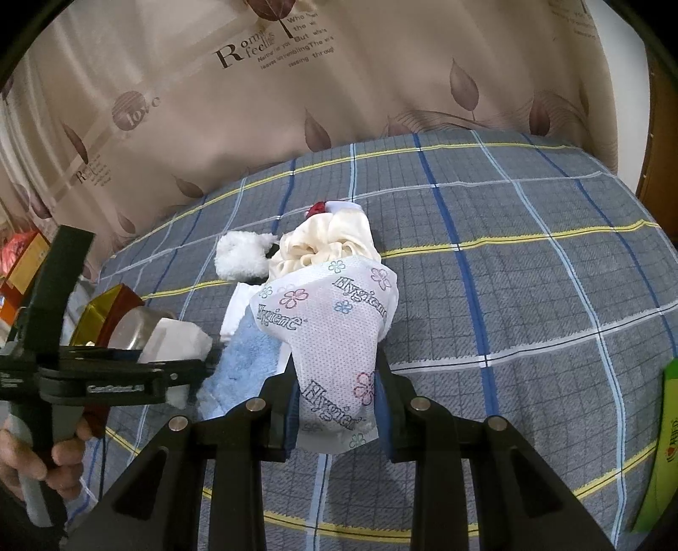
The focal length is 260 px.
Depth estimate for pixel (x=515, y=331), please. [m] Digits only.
0.150
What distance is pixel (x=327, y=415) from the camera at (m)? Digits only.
0.090
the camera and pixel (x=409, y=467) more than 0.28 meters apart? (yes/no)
No
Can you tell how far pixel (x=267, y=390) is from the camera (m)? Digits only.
0.085
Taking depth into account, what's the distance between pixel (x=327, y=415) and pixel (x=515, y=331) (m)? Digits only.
0.142
